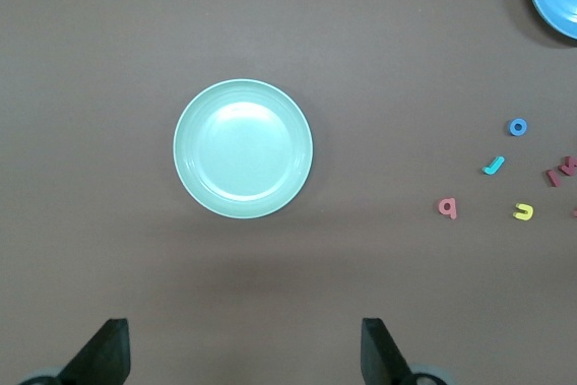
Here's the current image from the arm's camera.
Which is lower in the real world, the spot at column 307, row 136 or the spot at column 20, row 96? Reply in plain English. The spot at column 20, row 96 is lower.
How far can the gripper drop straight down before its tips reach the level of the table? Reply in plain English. The tips are 42.9 cm up.
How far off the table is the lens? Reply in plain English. It's 58.4 cm up.
